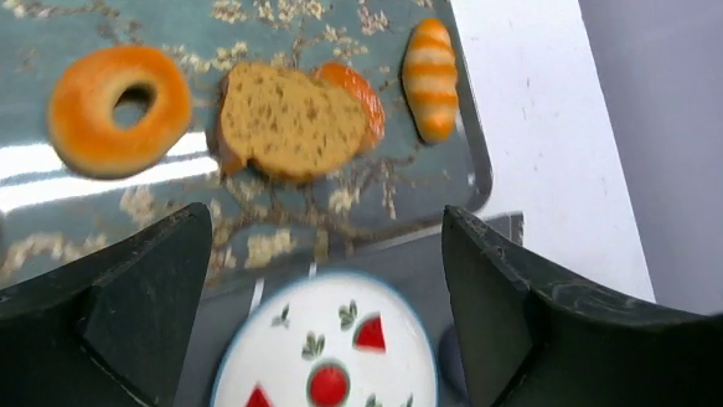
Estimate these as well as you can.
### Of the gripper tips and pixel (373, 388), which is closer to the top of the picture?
The gripper tips

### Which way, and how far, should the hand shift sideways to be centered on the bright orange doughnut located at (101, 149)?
15.0cm left

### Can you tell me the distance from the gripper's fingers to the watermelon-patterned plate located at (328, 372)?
About 29.2cm

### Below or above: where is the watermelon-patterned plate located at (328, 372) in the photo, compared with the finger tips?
Below

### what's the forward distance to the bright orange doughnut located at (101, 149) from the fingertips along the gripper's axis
About 12.0cm

